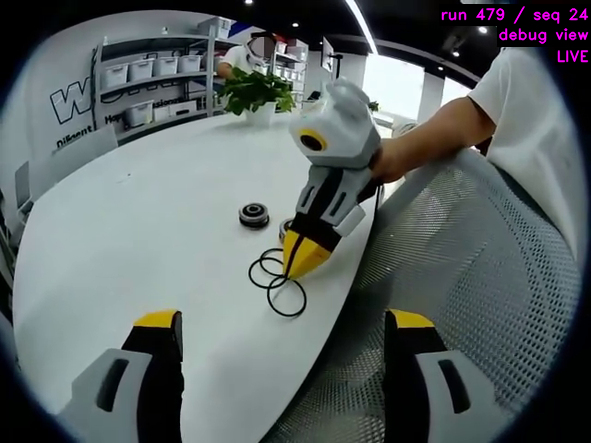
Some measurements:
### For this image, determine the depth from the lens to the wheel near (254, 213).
about 264 mm

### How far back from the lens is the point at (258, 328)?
about 162 mm

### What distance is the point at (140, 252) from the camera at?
about 208 mm

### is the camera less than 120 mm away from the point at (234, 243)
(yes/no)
no

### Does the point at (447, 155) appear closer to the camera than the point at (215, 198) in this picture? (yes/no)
yes

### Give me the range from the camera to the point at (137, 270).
about 186 mm

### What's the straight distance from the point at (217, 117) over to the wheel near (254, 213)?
about 1214 mm

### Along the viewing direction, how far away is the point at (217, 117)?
about 1123 mm

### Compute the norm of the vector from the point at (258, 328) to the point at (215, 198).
about 237 mm

